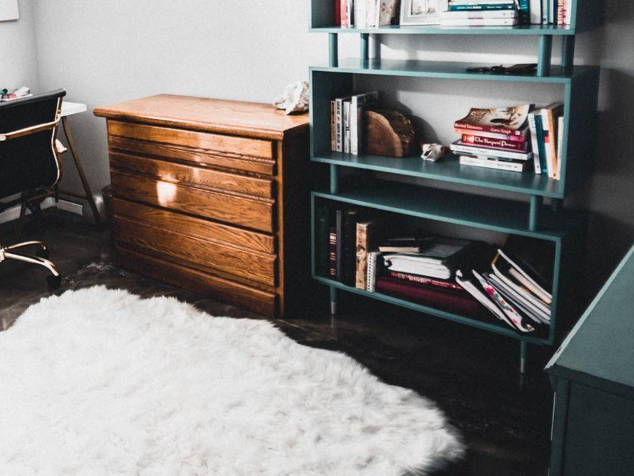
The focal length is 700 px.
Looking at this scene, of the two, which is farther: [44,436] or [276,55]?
[276,55]

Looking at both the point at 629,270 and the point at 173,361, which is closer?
the point at 629,270

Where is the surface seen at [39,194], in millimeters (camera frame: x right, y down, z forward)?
(-1434, -218, 3450)

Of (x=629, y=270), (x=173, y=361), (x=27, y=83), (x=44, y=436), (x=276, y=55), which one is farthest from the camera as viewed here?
(x=27, y=83)

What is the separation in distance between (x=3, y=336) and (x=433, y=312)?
70.7 inches

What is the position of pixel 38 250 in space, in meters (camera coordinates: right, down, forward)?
(-1.60, 0.08, 3.85)

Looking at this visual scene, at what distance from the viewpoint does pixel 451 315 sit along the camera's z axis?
2986 millimetres

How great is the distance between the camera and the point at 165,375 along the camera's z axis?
8.80 ft

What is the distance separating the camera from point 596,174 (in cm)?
295

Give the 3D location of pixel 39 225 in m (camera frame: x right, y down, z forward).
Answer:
(-1.77, -0.07, 4.27)

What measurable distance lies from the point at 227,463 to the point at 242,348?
69 centimetres

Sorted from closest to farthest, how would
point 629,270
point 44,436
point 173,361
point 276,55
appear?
1. point 629,270
2. point 44,436
3. point 173,361
4. point 276,55

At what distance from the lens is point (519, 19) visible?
2620 mm

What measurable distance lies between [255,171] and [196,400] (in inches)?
40.0

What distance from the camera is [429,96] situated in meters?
3.14

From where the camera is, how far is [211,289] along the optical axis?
3.38 metres

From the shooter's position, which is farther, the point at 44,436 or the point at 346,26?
the point at 346,26

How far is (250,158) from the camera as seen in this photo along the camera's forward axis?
3046mm

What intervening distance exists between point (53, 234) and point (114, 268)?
2.39 feet

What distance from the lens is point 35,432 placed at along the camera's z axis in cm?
232

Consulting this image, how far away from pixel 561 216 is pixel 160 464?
5.71 ft

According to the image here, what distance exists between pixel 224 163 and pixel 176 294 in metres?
0.73

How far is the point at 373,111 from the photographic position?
3.09 meters
